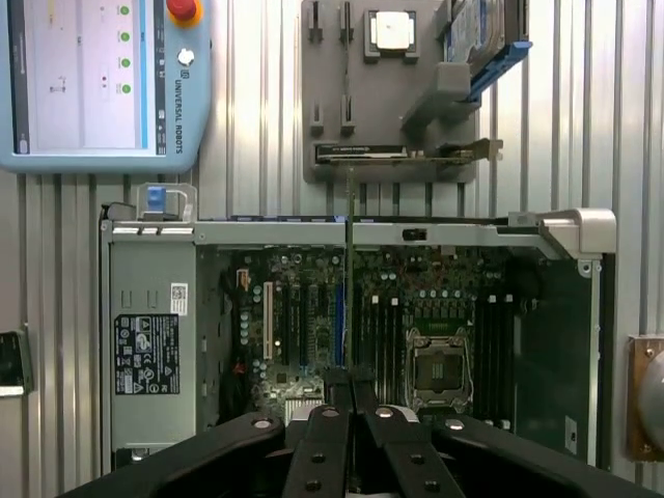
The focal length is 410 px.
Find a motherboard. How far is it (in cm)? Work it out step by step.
Pixel: (430, 310)
Opposite edges: (239, 336), (511, 332)
Apparent size = sqrt((511 - 239)^2 + (336 - 332)^2) = 272 px
Physical size ≈ 31.9 cm
Distance from the camera = focal length * physical size / apparent size = 410 * 31.9 / 272 = 48.1 cm
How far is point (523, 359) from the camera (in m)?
0.466
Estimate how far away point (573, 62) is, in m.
0.504
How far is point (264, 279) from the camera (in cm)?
46.8
